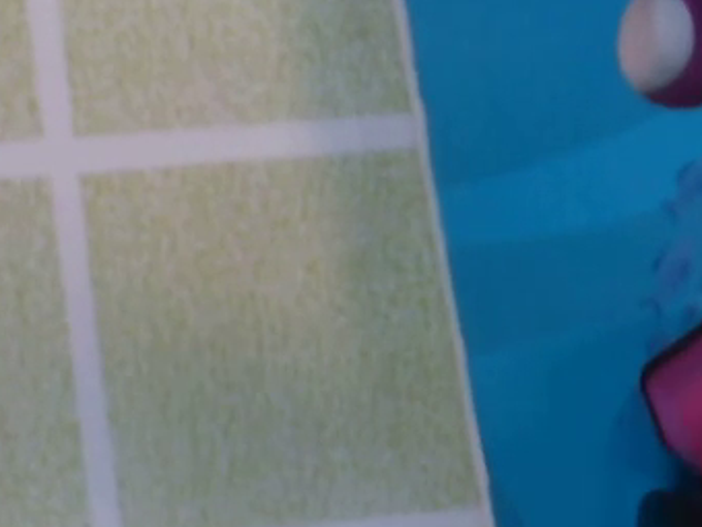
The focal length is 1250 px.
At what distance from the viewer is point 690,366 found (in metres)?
0.11

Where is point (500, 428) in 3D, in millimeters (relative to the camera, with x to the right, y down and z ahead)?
(14, 16, 117)

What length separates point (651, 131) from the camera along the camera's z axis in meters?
0.11

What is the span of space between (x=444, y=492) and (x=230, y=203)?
34 mm

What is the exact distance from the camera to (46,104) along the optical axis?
11.3 centimetres

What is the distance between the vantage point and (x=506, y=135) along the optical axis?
114 mm

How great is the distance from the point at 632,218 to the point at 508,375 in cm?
1.8

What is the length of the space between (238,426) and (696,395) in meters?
0.04

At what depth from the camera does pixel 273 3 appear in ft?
0.37

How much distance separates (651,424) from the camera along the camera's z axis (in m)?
0.12

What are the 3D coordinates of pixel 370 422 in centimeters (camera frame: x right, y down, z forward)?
(0.2, 1.5, 11.7)

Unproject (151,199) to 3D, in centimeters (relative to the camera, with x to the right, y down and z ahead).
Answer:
(-1.8, -0.6, 11.4)

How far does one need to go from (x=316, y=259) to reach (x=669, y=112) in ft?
0.11

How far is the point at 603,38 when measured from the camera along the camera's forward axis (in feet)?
0.37

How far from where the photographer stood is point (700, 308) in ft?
0.38

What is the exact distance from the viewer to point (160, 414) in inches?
4.58

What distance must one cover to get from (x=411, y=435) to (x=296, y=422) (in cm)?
1.1

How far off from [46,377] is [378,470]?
32mm
